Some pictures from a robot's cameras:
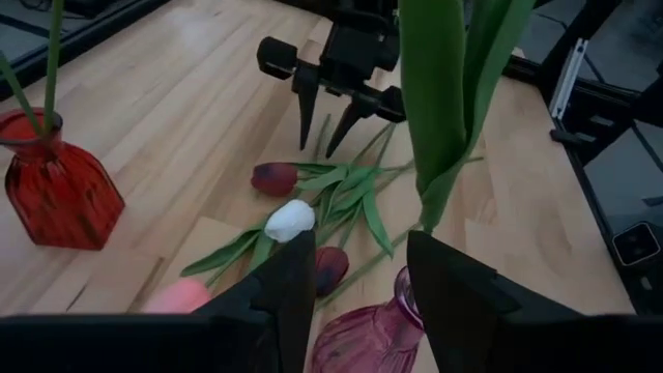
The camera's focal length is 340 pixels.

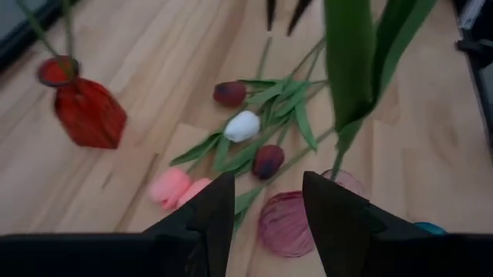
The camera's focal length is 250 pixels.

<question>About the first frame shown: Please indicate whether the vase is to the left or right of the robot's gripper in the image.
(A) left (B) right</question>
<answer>A</answer>
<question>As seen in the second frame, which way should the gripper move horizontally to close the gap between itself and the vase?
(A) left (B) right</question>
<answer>A</answer>
